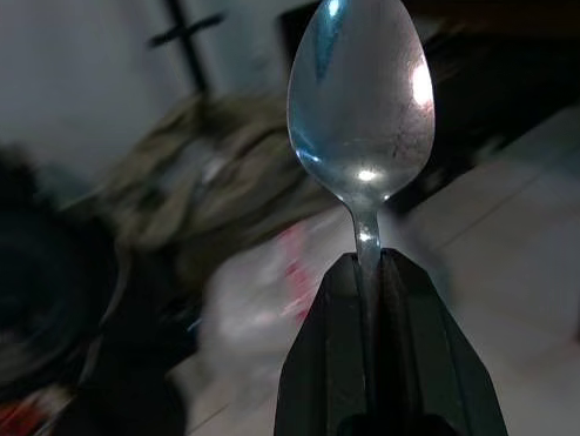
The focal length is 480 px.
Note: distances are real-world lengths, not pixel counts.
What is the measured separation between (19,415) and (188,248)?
0.529 m

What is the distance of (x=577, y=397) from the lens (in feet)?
2.829

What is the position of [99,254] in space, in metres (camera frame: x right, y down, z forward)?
(-0.351, 0.067, 0.905)

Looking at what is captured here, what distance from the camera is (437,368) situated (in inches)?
2.75

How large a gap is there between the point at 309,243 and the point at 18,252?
504 mm

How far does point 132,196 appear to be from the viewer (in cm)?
101.7

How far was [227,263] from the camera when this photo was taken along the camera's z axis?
3.380ft

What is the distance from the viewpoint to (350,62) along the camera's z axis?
12.4 centimetres

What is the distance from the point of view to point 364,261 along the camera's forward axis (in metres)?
0.103

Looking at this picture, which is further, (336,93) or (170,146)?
(170,146)

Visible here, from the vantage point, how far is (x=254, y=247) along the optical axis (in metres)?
1.035

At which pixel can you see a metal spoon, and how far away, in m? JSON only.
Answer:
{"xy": [362, 94], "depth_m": 0.123}

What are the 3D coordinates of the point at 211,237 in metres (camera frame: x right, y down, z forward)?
(-0.163, 0.042, 1.017)

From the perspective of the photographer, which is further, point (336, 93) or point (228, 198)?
point (228, 198)

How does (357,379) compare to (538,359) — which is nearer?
(357,379)

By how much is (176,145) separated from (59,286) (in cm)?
42.2

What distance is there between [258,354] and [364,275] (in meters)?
0.791

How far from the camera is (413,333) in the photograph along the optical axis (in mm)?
75
